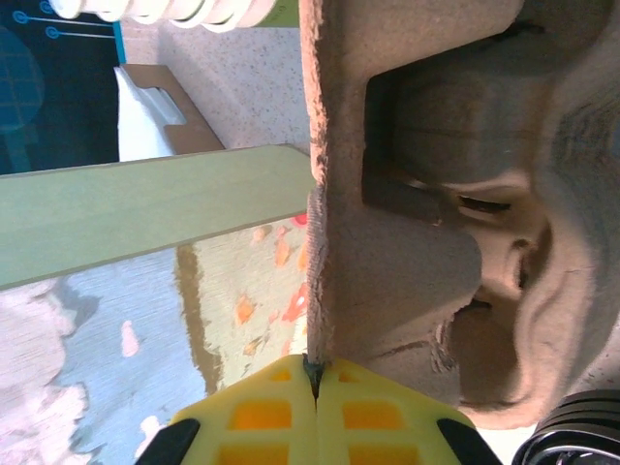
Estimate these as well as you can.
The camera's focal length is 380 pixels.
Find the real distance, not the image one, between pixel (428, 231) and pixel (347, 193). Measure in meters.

0.029 m.

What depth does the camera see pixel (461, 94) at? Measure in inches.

4.1 in.

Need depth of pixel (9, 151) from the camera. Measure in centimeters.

63.2 cm.

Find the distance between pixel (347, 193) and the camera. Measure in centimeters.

8.3 cm.

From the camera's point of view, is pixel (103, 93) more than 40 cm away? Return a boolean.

True

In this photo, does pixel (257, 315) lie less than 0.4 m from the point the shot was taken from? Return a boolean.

True

